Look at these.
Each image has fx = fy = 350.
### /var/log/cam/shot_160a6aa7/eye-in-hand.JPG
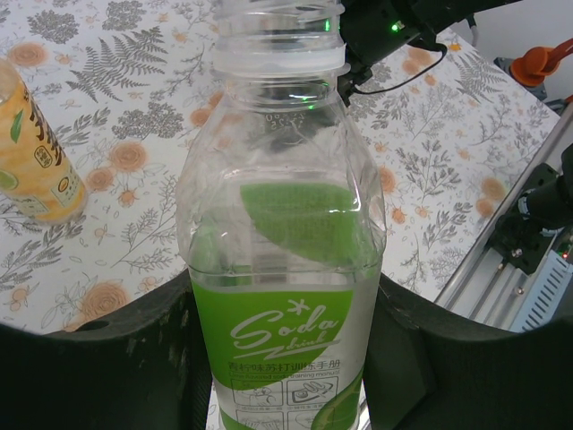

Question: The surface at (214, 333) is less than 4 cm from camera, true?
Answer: No

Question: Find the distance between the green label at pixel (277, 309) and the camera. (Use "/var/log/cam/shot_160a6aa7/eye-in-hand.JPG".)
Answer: 8.7 cm

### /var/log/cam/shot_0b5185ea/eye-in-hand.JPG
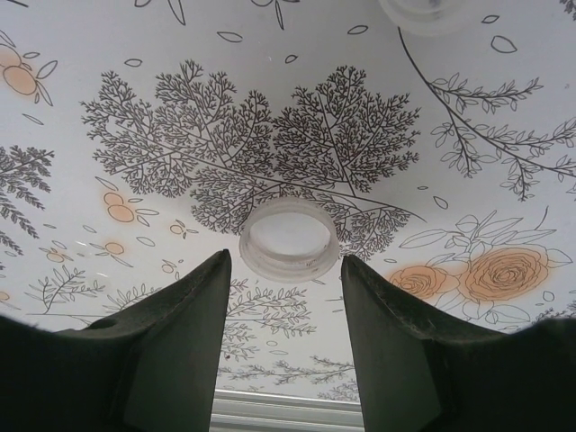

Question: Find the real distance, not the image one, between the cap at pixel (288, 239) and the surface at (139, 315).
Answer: 8.7 cm

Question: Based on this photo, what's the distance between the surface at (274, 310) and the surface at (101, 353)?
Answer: 15.2 cm

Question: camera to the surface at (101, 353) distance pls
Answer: 4.7 cm

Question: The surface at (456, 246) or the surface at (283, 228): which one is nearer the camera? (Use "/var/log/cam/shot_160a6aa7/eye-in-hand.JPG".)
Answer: The surface at (283, 228)

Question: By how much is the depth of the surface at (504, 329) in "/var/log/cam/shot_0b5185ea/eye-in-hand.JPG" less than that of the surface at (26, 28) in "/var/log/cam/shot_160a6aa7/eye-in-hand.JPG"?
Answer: 26.0 cm

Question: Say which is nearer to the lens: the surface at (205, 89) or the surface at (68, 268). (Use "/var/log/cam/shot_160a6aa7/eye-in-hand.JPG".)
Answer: The surface at (68, 268)

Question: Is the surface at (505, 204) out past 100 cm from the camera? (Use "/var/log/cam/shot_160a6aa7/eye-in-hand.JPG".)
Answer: No

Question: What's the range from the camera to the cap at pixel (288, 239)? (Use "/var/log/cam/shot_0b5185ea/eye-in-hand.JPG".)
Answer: 16.0 cm

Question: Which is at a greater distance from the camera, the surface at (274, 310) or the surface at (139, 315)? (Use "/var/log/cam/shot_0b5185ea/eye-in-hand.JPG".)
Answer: The surface at (274, 310)

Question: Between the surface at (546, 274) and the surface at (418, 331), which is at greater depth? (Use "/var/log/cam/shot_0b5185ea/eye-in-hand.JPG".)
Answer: The surface at (546, 274)

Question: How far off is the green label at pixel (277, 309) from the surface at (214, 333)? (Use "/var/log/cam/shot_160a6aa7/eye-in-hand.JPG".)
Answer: 2.1 cm

